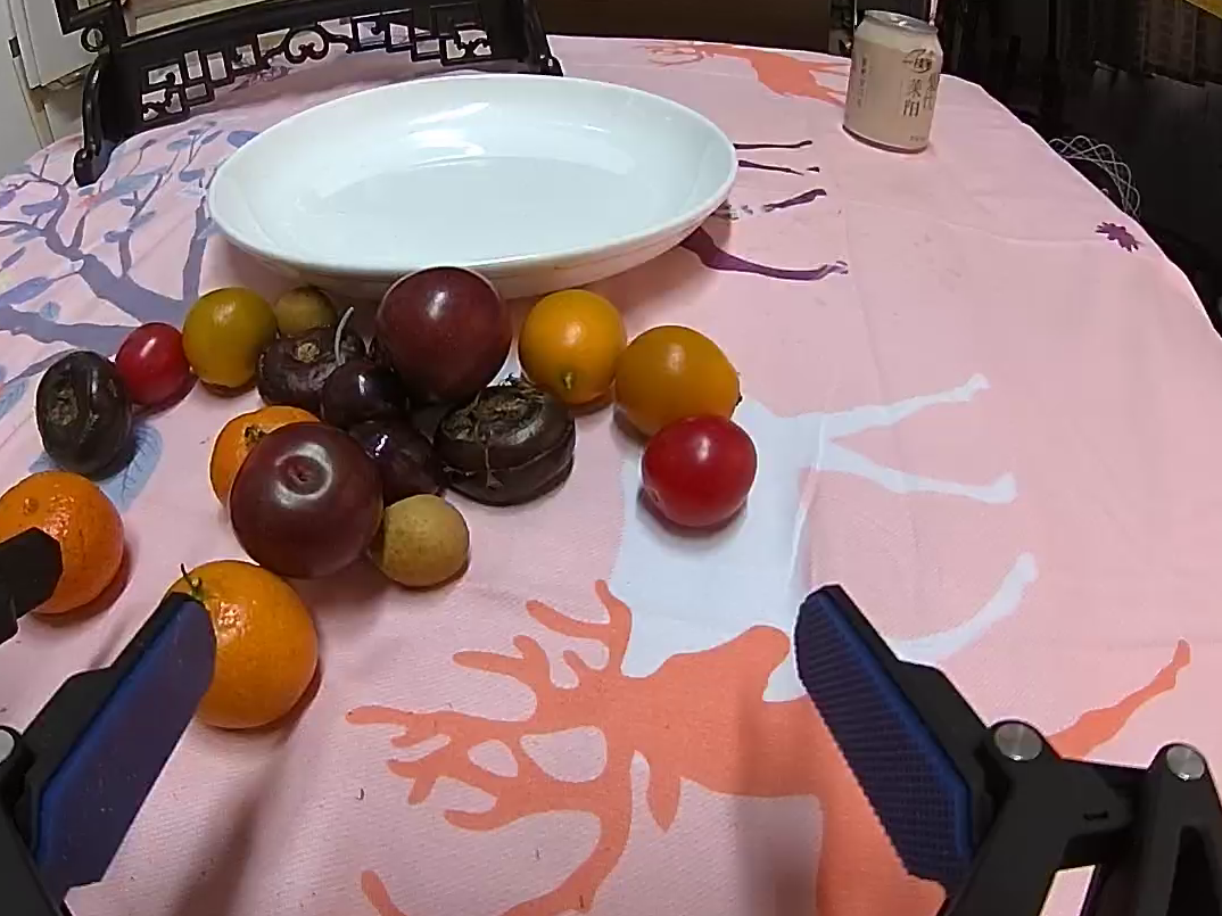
What width must the gripper clear to close on one of the plums, in centimetres? Leave out the unit. Answer: 3.6
Could you figure out which of the tablecloth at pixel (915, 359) and the plums is farther away? Answer: tablecloth
